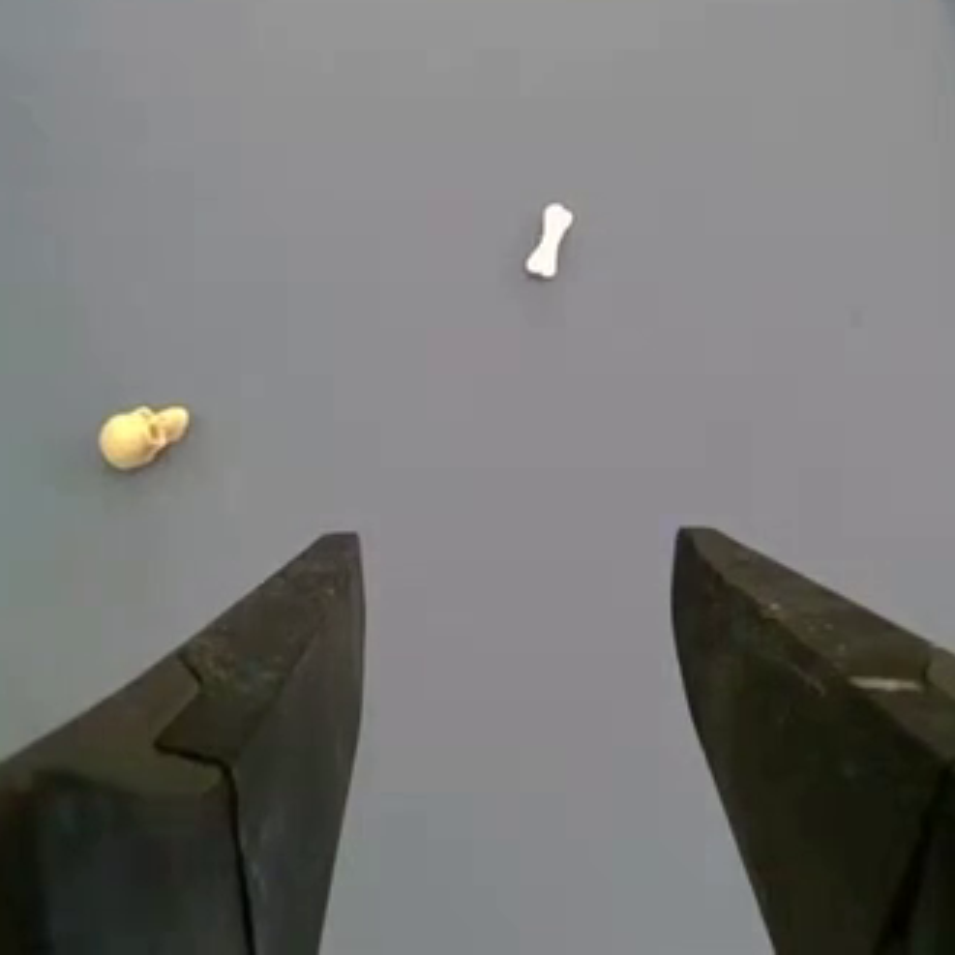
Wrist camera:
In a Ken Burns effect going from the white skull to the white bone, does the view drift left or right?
Right.
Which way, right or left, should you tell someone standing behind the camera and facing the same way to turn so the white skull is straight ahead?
Left.
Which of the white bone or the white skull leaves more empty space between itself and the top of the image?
The white skull.
